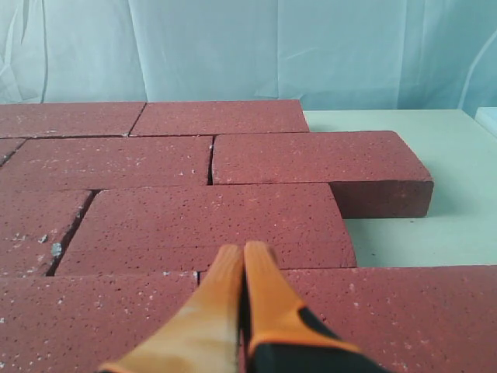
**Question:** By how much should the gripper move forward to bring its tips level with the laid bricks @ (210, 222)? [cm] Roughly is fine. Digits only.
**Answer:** 21

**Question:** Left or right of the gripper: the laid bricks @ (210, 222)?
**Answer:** left

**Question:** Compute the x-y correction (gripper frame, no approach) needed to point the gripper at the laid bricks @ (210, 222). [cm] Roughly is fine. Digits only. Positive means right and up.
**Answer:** (-3, -10)

